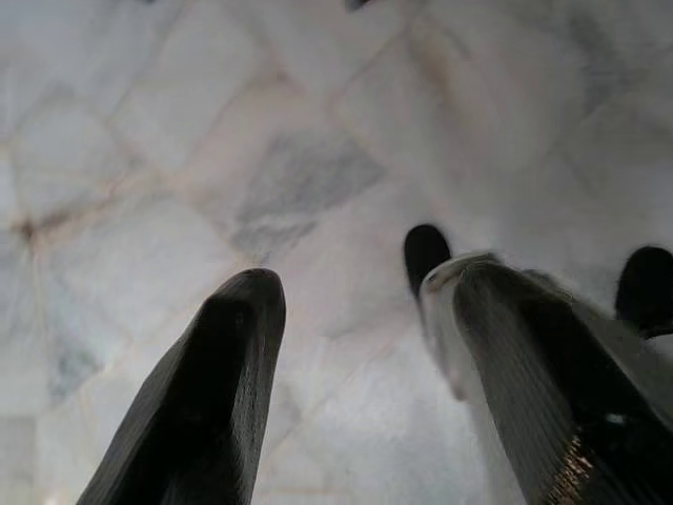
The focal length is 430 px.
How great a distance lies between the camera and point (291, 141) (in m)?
0.655

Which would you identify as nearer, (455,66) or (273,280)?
(273,280)

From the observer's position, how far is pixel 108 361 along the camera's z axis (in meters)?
0.701

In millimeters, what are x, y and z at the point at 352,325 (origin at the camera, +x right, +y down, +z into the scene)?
(19, 109, 654)

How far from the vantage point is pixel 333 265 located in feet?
2.149

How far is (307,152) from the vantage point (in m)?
0.653

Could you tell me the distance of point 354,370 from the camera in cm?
65.6

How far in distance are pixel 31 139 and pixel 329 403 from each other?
68.2cm

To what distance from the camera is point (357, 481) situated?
66.2 cm

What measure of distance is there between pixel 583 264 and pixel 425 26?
41.9 cm

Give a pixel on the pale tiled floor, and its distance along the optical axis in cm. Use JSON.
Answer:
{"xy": [159, 159], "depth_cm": 68.2}

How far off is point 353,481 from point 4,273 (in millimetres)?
675

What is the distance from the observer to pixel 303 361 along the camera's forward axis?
665mm

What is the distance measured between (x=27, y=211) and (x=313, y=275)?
1.643ft

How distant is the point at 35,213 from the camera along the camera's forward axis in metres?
0.712

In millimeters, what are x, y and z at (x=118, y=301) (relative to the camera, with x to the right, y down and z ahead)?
(-364, 76, 696)

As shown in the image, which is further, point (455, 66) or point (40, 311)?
point (40, 311)

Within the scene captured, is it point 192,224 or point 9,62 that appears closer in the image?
point 192,224
